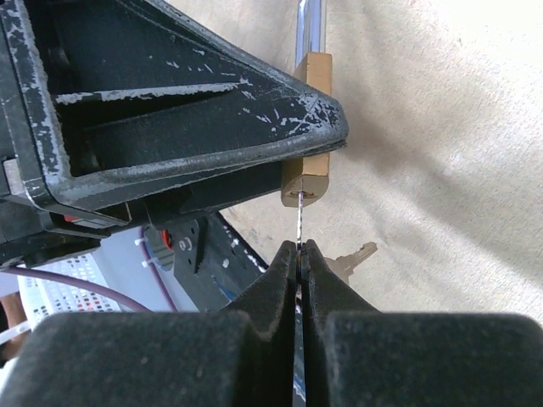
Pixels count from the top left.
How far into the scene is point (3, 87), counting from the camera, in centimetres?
I'd say 8.9 cm.
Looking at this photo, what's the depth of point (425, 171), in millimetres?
About 158 mm.
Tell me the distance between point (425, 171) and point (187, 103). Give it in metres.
My estimate is 0.106 m.
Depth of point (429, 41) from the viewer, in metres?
Roughly 0.142 m.
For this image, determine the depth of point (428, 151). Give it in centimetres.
It's about 15.4 cm away.
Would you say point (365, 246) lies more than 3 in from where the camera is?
yes
